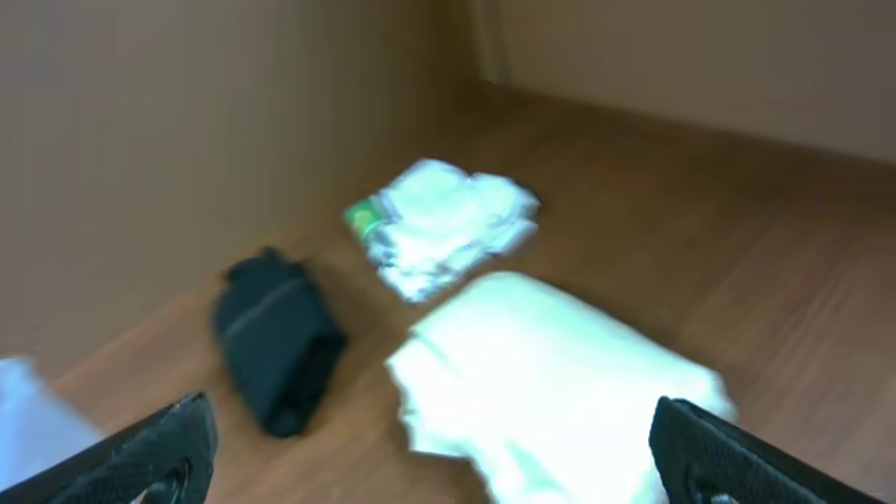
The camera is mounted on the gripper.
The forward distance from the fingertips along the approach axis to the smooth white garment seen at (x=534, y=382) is 152 millimeters.
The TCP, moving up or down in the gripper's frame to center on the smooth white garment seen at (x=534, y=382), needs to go 122 millimeters down.
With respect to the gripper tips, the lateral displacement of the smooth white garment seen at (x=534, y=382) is 55 millimeters right.
